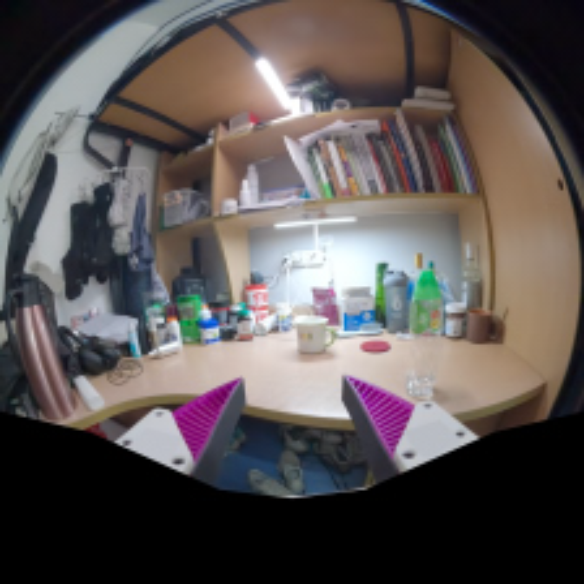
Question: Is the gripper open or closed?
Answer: The gripper is open, with its two fingers apart.

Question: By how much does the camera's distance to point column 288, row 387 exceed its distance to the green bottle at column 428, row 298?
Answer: Just about 4.9in.

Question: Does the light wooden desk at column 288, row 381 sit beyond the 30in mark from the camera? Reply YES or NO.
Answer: NO

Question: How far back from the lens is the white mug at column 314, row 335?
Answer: 24.7in or so.

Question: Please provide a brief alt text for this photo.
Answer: A fisheye view shows a gripper with purple finger pads facing a wooden desk with mugs and bottles beneath a bookshelf.

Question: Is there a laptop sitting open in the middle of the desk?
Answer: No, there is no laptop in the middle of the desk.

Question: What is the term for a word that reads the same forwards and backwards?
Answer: A palindrome

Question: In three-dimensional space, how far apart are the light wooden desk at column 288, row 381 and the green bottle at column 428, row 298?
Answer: Somewhere around 13.2in.

